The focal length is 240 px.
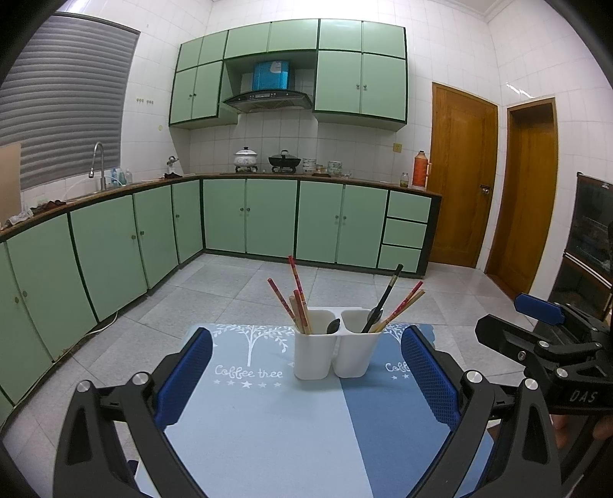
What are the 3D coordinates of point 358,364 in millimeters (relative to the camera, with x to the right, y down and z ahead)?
(95, 188, 390)

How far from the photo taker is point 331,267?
2076 millimetres

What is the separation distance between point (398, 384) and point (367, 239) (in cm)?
162.1

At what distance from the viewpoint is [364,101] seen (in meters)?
1.56

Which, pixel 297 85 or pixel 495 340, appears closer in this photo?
pixel 495 340

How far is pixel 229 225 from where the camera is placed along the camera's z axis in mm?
2082

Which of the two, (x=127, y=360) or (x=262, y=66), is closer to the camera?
(x=127, y=360)

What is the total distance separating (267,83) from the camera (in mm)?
1730

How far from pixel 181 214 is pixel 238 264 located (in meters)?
0.68

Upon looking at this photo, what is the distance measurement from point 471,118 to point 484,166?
0.56 meters

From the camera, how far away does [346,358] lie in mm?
384

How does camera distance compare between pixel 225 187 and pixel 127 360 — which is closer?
pixel 127 360

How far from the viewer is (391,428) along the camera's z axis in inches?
11.68

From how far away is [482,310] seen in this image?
151.1 centimetres

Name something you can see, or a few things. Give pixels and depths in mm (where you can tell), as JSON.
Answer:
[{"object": "black utensil", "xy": [384, 296]}, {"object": "blue two-tone mat", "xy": [268, 421], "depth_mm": 309}, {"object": "grey tiled floor", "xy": [237, 290], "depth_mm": 1635}, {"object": "dark spoon", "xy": [331, 326], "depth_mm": 372}, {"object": "white two-cup utensil holder", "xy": [331, 346], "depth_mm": 364}]

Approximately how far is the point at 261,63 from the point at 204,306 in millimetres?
2227

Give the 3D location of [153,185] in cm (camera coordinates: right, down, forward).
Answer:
(-108.1, -53.0, 134.6)

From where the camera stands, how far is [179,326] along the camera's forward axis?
1.20 meters
